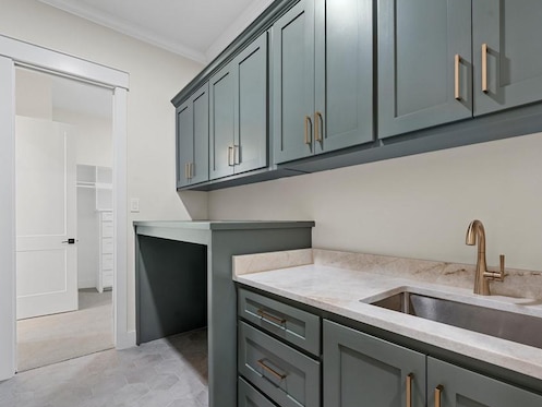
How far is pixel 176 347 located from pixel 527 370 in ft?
8.18

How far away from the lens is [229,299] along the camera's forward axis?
4.79 feet

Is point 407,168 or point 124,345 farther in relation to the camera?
point 124,345

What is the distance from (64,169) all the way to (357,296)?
3.71 meters

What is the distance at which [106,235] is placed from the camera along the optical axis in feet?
14.7

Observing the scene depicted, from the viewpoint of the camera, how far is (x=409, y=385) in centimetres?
80

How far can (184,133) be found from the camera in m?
2.70

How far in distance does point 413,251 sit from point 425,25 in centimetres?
95

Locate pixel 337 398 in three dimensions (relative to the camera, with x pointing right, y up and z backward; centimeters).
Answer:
(22, -66, -99)

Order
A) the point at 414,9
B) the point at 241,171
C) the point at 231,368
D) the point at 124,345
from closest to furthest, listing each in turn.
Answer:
1. the point at 414,9
2. the point at 231,368
3. the point at 241,171
4. the point at 124,345

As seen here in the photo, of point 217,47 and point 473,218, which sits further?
point 217,47

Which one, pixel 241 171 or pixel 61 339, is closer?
pixel 241 171

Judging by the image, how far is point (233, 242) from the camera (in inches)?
59.0

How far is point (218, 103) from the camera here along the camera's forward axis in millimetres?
2202

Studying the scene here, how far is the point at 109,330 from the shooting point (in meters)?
2.89

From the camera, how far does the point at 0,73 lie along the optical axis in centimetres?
204

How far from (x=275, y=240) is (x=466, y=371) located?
3.65 ft

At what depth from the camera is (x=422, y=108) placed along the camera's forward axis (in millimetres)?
1089

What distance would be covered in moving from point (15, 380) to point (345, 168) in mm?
2620

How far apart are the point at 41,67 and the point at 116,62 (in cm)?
55

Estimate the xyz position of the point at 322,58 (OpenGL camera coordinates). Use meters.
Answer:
(0.23, 0.67, -1.42)

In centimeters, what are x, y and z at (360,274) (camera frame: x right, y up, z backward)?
(46, -37, -157)

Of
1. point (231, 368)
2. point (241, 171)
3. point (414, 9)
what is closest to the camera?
point (414, 9)
